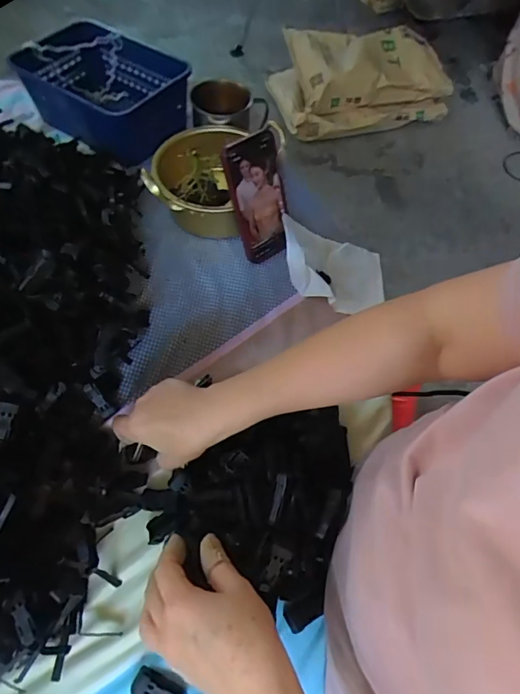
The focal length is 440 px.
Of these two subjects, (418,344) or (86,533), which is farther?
(86,533)

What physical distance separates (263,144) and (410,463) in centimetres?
42.9

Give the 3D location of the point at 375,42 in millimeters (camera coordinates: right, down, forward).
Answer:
(548, -1443, 2086)

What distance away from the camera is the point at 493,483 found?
0.649ft

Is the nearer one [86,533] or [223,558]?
[223,558]

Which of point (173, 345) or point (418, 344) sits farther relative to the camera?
point (173, 345)

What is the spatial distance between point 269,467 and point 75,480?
0.676 ft

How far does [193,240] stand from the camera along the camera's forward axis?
638 mm

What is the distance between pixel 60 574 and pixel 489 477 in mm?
338

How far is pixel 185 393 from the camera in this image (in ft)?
1.36

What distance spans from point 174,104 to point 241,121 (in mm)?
175

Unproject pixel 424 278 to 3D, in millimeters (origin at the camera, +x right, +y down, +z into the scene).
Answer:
(636, -266, 1718)

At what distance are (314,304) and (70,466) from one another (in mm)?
340

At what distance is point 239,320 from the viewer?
1.939ft

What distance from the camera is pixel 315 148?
206.0cm

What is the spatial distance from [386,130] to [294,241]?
1.91m

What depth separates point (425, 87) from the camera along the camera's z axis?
2233 millimetres

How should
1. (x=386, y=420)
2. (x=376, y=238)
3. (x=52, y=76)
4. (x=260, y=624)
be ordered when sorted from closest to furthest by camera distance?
1. (x=260, y=624)
2. (x=386, y=420)
3. (x=52, y=76)
4. (x=376, y=238)

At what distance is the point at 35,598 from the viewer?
0.36 metres

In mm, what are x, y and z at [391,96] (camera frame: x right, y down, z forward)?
(641, -1224, 2159)

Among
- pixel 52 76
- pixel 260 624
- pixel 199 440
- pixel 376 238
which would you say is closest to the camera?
pixel 260 624

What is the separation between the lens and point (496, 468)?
0.664ft

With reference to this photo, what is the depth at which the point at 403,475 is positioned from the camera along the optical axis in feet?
0.93
